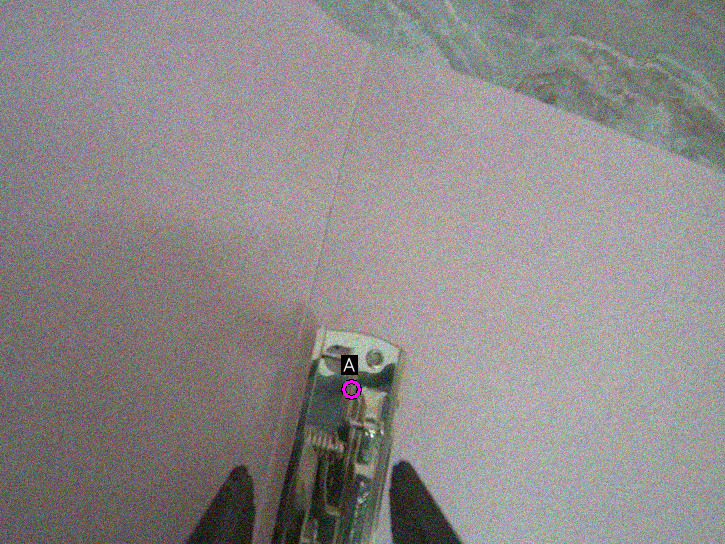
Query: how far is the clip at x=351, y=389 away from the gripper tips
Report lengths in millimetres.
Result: About 33 millimetres from the clip at x=351, y=389.
